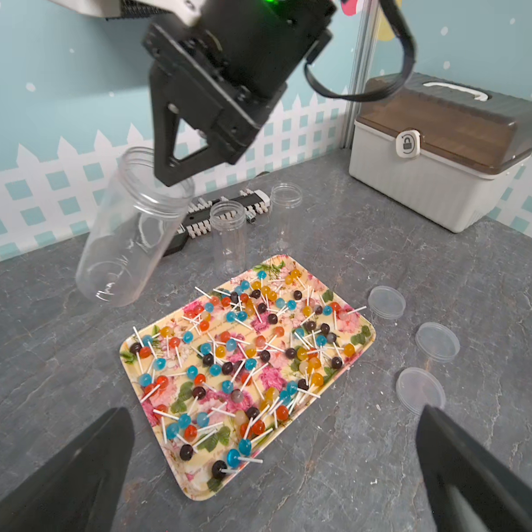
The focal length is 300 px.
At the same range, which of the tray near (197, 485) or the jar would return more points to a depth camera?
(A) the tray
(B) the jar
(A)
To put the jar dead centre, is aiming the camera a bit more to the left the correct fix?
(A) yes
(B) no
(A)
If each half of the frame held a separate inventory, which half's inventory, left or right, would contain the jar?
(A) left
(B) right
(A)
If the gripper ignored the item closer to the image's bottom edge, which of the candies or the jar would it pick?
(A) the candies
(B) the jar
(B)
Suppose a person claims the candies is farther from the lens than the jar. Is that person wrong or right?
(A) wrong
(B) right
(B)
If the robot must push one through a tight opening, which is the riskier choice, the tray near (197, 485) or the jar?
(A) the tray
(B) the jar
(A)
